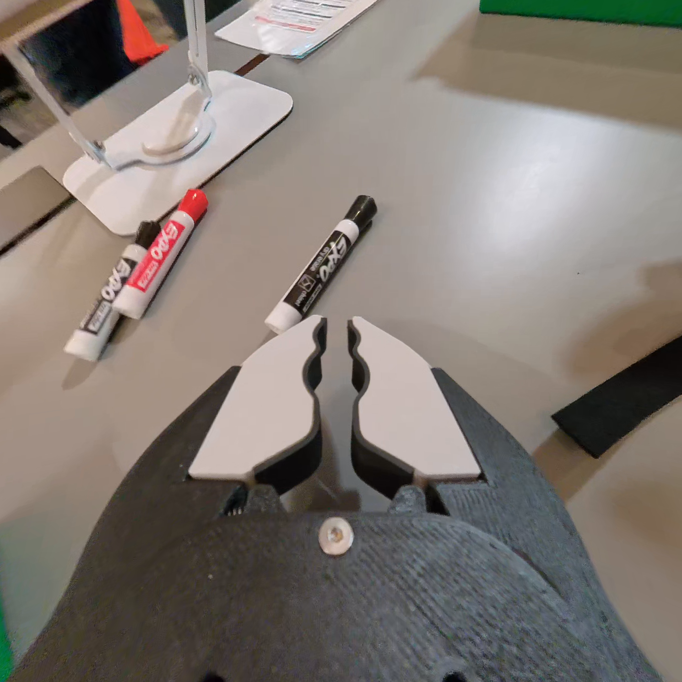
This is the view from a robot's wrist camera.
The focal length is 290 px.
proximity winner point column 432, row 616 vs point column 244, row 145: Point column 432, row 616
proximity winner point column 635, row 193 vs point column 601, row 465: Point column 601, row 465
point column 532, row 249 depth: 18.7 cm
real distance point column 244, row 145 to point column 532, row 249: 27.2 cm
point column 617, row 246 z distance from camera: 17.7 cm
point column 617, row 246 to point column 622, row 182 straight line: 5.7 cm
